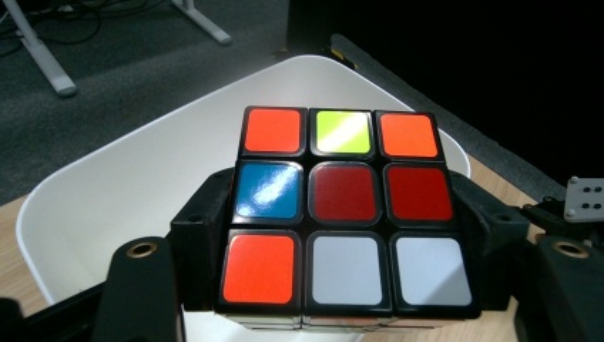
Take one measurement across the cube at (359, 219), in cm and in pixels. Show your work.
Physical size ≈ 6.0 cm
Edges: (225, 216), (459, 222)
Apparent size = √((459 - 225)² + (222 - 216)²) = 234 px
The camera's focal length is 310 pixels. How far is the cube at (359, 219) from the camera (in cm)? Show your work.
Distance from the camera = focal length × physical size / apparent size = 310 × 6.0 / 234 = 7.9 cm
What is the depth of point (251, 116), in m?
0.10
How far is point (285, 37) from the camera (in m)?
1.74
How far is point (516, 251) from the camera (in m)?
0.07
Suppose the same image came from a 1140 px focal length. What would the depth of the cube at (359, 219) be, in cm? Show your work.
Distance from the camera = focal length × physical size / apparent size = 1140 × 6.0 / 234 = 29.2 cm
